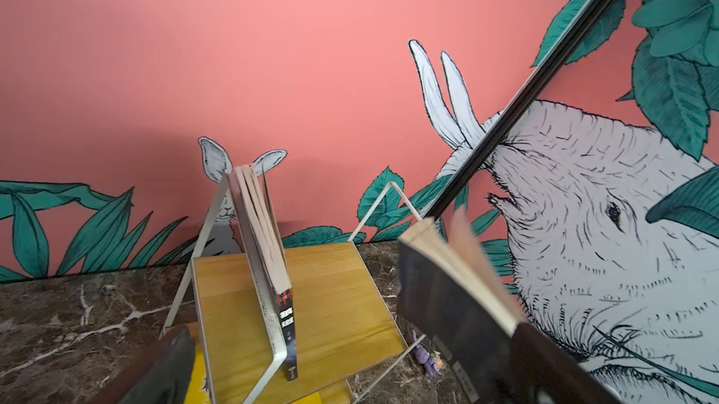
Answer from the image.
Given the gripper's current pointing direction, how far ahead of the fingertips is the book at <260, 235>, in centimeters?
16.4 centimeters
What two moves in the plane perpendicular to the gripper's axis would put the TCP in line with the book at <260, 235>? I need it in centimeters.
left by 7.9 centimeters and down by 9.8 centimeters
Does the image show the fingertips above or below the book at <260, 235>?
below
